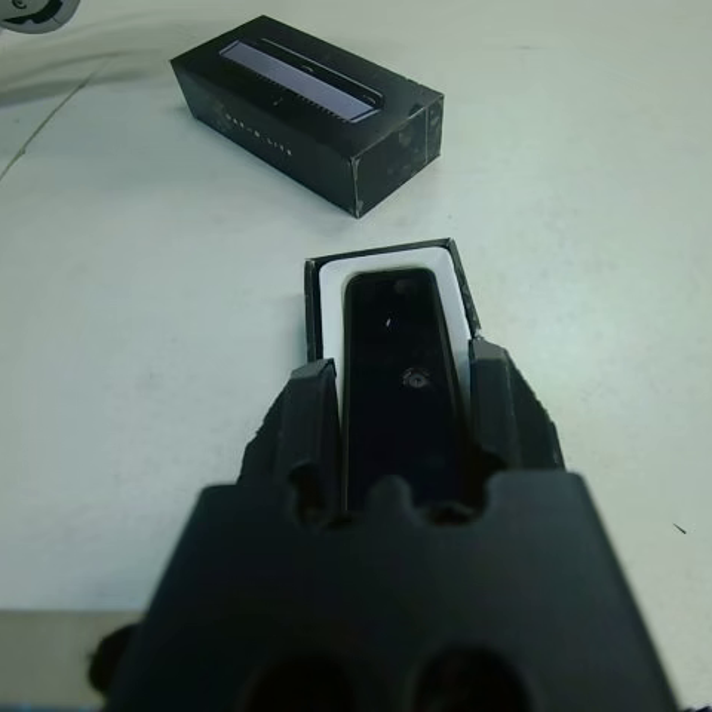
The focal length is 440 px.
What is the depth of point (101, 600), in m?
0.11
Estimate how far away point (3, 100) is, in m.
0.23
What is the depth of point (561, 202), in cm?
17.1
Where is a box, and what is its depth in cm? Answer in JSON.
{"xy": [338, 122], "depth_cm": 15.8}
